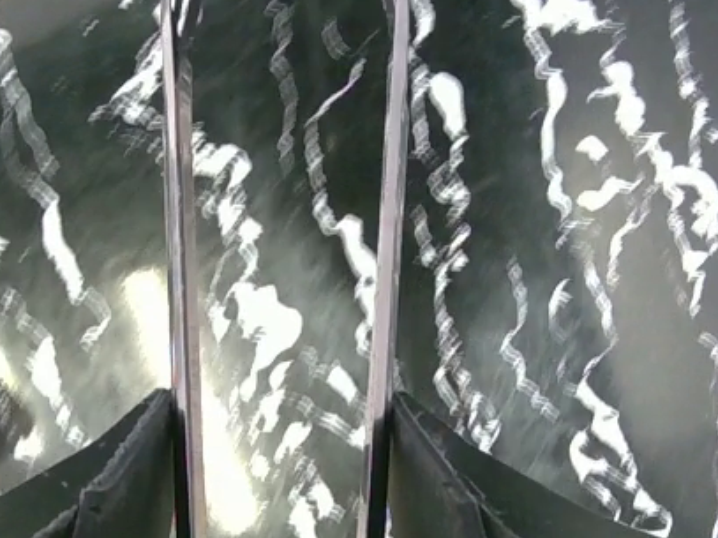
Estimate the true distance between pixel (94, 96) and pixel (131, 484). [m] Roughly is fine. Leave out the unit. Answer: 0.26
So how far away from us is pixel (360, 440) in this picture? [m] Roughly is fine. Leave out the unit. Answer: 0.35
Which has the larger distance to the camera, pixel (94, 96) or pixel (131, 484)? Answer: pixel (94, 96)
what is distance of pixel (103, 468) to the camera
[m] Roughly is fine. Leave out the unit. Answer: 0.09
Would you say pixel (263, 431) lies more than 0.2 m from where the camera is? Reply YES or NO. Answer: YES
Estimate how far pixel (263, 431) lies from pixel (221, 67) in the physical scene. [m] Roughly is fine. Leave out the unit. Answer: 0.18
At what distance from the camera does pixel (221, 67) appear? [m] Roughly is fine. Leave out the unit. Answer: 0.31
